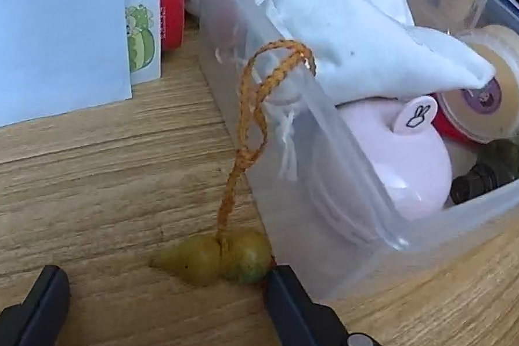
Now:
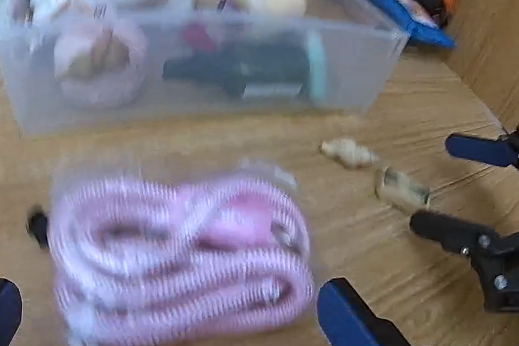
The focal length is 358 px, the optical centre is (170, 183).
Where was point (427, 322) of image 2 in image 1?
out of view
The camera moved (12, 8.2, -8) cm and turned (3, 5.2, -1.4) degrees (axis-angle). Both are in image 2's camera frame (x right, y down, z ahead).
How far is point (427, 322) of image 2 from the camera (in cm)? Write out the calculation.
In image 1: out of view, so can't triangulate
Estimated depth ≈ 14.5 cm
